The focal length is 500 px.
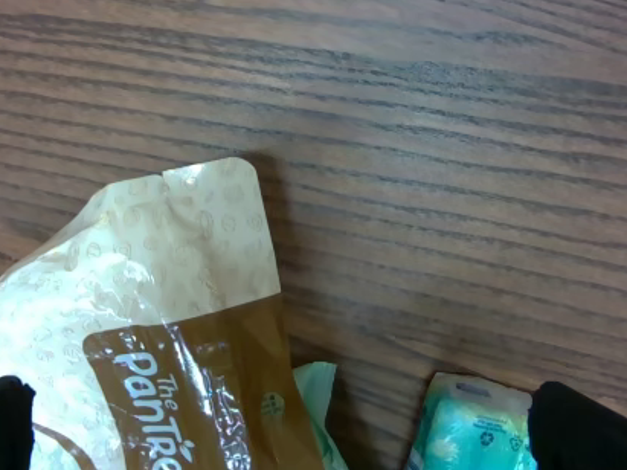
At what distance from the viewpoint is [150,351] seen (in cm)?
14.5

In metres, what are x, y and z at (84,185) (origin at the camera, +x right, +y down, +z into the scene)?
(-0.088, -0.019, 0.187)

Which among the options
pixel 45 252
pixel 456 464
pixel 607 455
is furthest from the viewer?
pixel 456 464

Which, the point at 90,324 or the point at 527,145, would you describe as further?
the point at 527,145

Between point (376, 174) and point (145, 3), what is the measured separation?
0.105m

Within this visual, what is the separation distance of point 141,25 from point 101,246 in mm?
89

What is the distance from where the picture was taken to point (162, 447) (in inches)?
6.02

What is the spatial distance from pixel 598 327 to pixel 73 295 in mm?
184

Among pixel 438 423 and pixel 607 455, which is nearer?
pixel 607 455

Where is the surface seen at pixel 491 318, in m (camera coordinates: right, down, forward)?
(0.067, 0.031, 0.190)

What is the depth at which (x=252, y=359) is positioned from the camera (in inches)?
5.86

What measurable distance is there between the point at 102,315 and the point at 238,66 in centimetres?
9.9

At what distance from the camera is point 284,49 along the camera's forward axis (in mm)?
178

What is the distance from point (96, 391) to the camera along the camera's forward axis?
15.1 centimetres

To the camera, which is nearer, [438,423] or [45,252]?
[45,252]

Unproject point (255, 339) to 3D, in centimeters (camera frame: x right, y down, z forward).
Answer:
(-1.8, 3.1, 14.9)

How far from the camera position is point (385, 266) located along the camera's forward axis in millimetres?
188

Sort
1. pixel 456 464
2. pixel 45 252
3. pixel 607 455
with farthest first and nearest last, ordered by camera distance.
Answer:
pixel 456 464
pixel 45 252
pixel 607 455

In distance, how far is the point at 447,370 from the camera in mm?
194

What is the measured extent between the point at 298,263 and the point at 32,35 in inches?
5.19

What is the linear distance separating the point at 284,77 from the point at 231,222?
0.064 metres

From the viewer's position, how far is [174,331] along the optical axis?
0.143 metres

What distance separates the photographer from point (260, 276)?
150mm
